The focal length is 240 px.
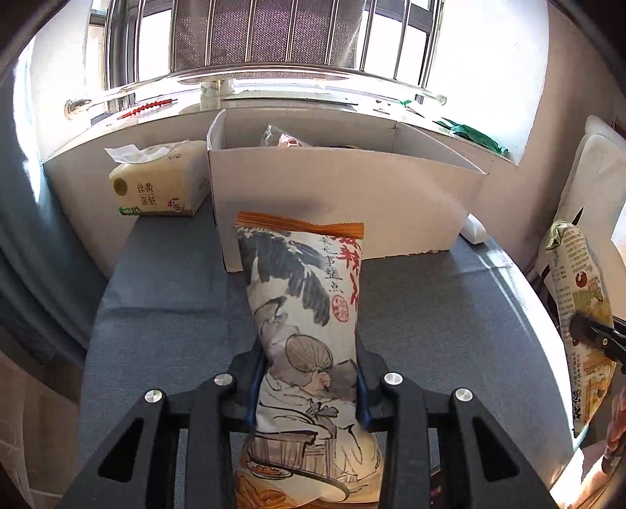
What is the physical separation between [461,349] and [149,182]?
15.47 inches

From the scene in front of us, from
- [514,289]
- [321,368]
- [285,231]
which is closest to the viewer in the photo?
[321,368]

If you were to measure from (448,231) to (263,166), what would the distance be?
0.753 ft

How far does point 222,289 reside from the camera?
0.208 meters

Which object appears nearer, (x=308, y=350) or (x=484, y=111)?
(x=308, y=350)

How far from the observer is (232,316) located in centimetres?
19.1

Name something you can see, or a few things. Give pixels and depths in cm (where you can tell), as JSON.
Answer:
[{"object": "balloon-print bag", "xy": [578, 297]}, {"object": "window sill", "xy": [298, 106]}, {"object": "blue-grey table", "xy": [164, 305], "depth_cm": 18.8}, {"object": "orange-topped ink-painting snack bag", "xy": [306, 313], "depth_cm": 9.3}, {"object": "white cardboard box", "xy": [337, 204], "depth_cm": 19.3}, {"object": "tissue pack", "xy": [157, 184], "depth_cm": 24.0}]

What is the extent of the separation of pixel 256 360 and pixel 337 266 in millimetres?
56

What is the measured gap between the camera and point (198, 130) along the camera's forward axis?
0.991 ft

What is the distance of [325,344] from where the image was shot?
0.286ft

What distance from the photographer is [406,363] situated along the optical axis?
0.176 m

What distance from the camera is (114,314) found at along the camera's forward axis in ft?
0.560

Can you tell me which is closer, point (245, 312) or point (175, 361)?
point (175, 361)

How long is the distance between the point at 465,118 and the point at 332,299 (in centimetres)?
93.5

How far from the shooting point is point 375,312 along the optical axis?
209mm

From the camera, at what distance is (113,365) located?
139 mm

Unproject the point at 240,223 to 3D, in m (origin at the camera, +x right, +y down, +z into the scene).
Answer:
(-0.039, -0.028, 0.134)

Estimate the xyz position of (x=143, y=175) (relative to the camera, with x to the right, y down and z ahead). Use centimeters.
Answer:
(-20.4, -11.9, 22.8)
